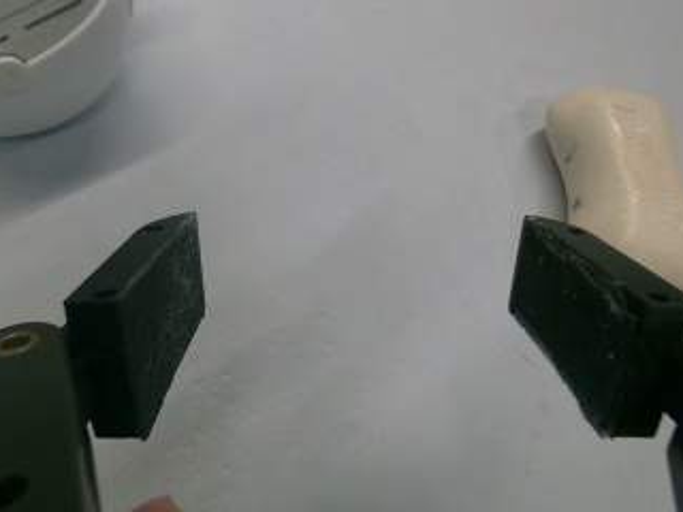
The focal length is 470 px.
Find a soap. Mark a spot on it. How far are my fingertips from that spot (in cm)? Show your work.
Where the fingertips would meet: pixel (349, 236), depth ~ 10.8 cm
Soap: pixel (637, 178), depth ~ 16.8 cm
Ahead = object depth - fingertip depth = 16.8 - 10.8 = 6.0 cm
Right of the fingertips ~ 10.8 cm
Down from the fingertips ~ -2.4 cm
Distance = sqrt(ahead**2 + right**2 + down**2) = sqrt(6.0**2 + 10.8**2 + (-2.4)**2) = 12.6 cm
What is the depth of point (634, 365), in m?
0.073
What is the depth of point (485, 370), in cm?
16.2
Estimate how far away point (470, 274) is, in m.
0.177
